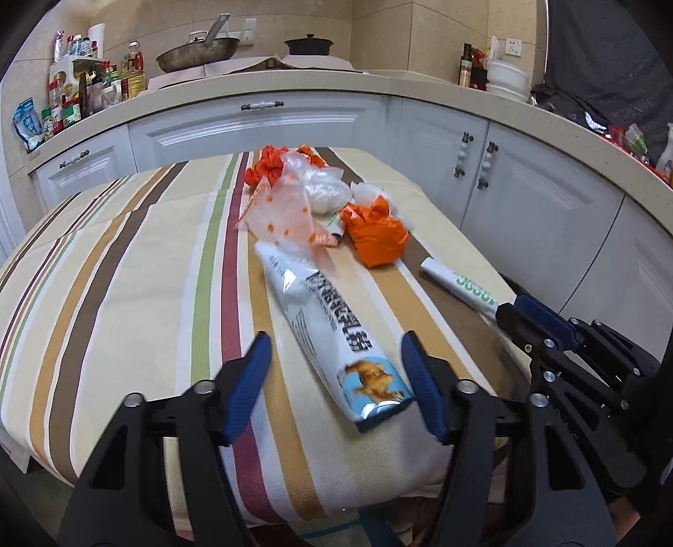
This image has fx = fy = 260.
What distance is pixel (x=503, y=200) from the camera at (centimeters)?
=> 48.2
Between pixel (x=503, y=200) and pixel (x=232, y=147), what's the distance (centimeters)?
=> 71.5
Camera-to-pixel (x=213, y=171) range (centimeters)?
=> 36.8
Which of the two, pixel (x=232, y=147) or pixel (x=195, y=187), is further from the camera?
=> pixel (x=232, y=147)
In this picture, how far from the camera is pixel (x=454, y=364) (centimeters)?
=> 13.6
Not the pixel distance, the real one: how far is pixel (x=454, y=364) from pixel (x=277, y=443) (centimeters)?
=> 10.6
